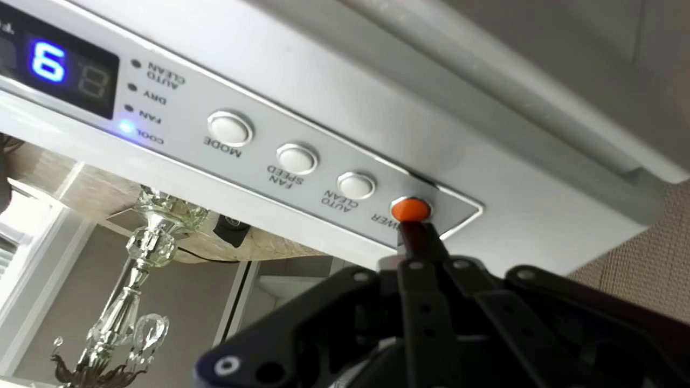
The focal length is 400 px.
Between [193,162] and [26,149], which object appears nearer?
[193,162]

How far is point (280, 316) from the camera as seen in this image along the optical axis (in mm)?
102

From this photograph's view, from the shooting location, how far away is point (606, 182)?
159 millimetres

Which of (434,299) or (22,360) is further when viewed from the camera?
(22,360)

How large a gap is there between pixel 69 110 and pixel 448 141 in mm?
135

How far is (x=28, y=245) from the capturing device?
110.7cm

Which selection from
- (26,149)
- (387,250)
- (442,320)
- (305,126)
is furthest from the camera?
(26,149)

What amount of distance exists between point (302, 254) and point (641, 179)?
2.749 ft

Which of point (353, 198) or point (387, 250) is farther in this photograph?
point (387, 250)

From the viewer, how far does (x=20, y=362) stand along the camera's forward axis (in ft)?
3.55

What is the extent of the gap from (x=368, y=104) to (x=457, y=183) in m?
0.05

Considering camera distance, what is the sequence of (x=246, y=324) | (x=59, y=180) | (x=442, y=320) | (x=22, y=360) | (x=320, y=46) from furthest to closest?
(x=246, y=324) > (x=22, y=360) > (x=59, y=180) > (x=320, y=46) > (x=442, y=320)

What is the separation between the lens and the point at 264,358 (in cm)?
8.7

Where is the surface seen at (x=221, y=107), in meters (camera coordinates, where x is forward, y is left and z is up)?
(0.134, 0.042, 0.030)

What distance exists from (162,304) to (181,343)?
171 millimetres

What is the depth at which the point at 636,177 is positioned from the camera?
16.4 cm

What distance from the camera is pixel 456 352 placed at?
3.22 inches

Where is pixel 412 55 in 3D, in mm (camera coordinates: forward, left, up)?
(128, -21, 46)

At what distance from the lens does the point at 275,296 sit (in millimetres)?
1859

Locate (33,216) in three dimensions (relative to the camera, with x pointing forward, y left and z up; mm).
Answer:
(1125, 889, -58)

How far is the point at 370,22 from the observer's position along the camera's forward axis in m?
0.12

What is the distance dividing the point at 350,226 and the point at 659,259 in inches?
22.63

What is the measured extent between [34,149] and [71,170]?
73 millimetres
